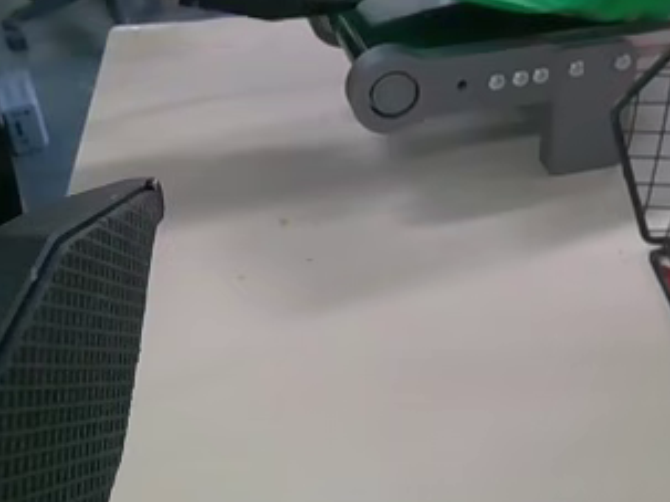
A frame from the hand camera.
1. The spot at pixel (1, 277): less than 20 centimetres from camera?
yes
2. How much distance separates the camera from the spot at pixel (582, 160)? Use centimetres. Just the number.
41.8
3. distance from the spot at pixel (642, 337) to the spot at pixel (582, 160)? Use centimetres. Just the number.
11.9
